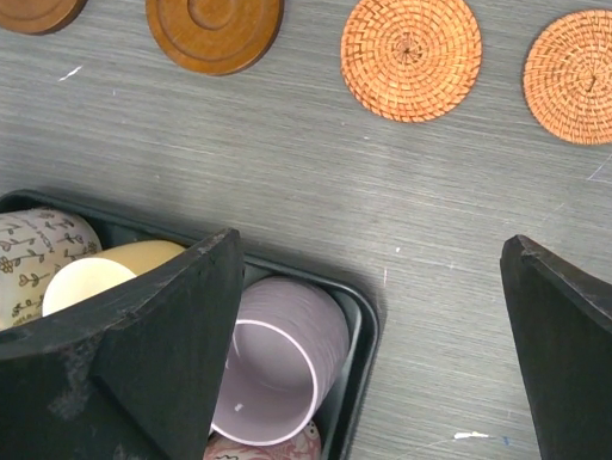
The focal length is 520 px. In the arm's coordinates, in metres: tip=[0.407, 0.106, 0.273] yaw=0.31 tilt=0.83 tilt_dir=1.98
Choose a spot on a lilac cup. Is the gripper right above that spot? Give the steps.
Lilac cup: pixel (277, 359)
Going straight down, the gripper lands at: (413, 185)
Offset right in the picture ≈ -0.111 m
Offset up in the picture ≈ -0.142 m
Picture right, in the arm's axes = (cos(yaw), sin(yaw)) = (cos(0.31), sin(0.31)) = (0.952, 0.305)
Picture up, in the arm's axes = (-sin(yaw), cos(yaw)) = (-0.305, 0.952)
Move = offset right × picture right + offset up × picture up = -0.111 × (0.952, 0.305) + (-0.142) × (-0.305, 0.952) = (-0.062, -0.169) m
Goal = tip + move = (0.407, 0.106) + (-0.062, -0.169) = (0.345, -0.063) m
Length of the move = √((-0.062)² + (-0.169)²) = 0.180 m
Lined up (within 0.02 m)? 0.180 ≥ 0.02, so no
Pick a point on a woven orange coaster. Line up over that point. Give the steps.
Woven orange coaster: pixel (410, 49)
Going straight down, the gripper lands at: (413, 185)
Offset right in the picture ≈ -0.001 m
Offset up in the picture ≈ 0.103 m
Picture right, in the arm's axes = (cos(yaw), sin(yaw)) = (cos(0.31), sin(0.31)) = (0.952, 0.305)
Picture up, in the arm's axes = (-sin(yaw), cos(yaw)) = (-0.305, 0.952)
Move = offset right × picture right + offset up × picture up = -0.001 × (0.952, 0.305) + 0.103 × (-0.305, 0.952) = (-0.032, 0.098) m
Goal = tip + move = (0.407, 0.106) + (-0.032, 0.098) = (0.375, 0.204) m
Length of the move = √((-0.032)² + 0.098²) = 0.103 m
Lined up before the move (within 0.02 m)? 0.103 ≥ 0.02, so no
